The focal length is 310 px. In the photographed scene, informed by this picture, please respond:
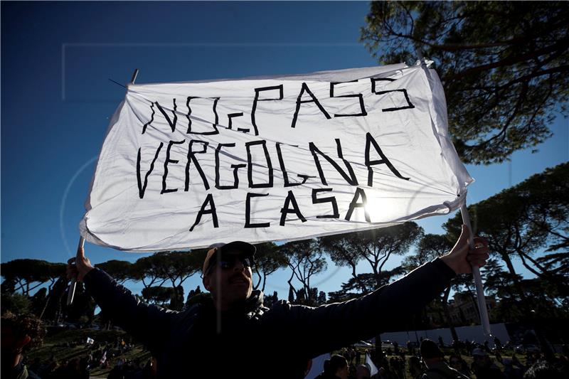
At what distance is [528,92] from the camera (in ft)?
20.8

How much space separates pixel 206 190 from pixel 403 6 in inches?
218

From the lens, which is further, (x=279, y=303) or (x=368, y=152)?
(x=368, y=152)

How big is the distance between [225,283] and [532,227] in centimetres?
2019

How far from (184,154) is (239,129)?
18.2 inches

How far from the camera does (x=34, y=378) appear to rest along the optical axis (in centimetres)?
258

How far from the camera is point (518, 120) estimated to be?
21.8ft

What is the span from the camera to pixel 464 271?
1.08 metres

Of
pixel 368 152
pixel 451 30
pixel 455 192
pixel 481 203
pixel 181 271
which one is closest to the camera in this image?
pixel 455 192

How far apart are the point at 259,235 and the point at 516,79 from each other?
6.54 meters

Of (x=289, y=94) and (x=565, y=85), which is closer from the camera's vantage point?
(x=289, y=94)

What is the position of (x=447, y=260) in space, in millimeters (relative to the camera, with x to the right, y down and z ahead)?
(561, 245, 1078)

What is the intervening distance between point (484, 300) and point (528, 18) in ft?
20.7

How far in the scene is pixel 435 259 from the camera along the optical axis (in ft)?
3.34

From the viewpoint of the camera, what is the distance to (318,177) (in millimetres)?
2176

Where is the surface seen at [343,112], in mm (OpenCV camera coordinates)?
(448, -580, 2359)

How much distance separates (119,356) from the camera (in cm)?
2002

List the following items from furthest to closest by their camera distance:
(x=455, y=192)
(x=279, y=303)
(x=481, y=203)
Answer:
(x=481, y=203)
(x=455, y=192)
(x=279, y=303)

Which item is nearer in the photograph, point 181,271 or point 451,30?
point 451,30

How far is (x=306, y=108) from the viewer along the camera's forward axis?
2471mm

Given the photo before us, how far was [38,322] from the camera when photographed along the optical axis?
2.67 metres

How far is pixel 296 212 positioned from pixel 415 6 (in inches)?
214

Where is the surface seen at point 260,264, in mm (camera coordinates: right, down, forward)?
(-1996, 6317, 26188)
